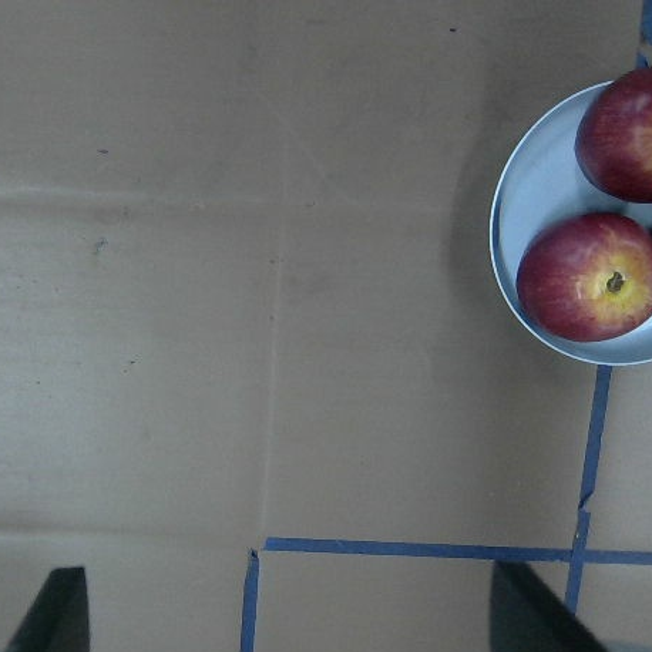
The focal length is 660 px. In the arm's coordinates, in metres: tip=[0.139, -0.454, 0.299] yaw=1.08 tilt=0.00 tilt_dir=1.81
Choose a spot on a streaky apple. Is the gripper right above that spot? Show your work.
Streaky apple: at (592, 276)
Spot straight below the gripper: (255, 385)
Gap right in the picture ≈ 0.195 m
Gap up in the picture ≈ 0.072 m
Picture right, in the arm's axes = (cos(yaw), sin(yaw)) = (cos(1.08), sin(1.08)) = (0.471, 0.882)
Picture up, in the arm's axes = (-sin(yaw), cos(yaw)) = (-0.882, 0.471)
Move = gap right × picture right + gap up × picture up = 0.195 × (0.471, 0.882) + 0.072 × (-0.882, 0.471) = (0.028, 0.206) m
Goal = tip + move = (0.139, -0.454) + (0.028, 0.206) = (0.167, -0.248) m
Distance to move = √(0.028² + 0.206²) = 0.208 m
Lined up (within 0.02 m)? 0.208 ≥ 0.02, so no
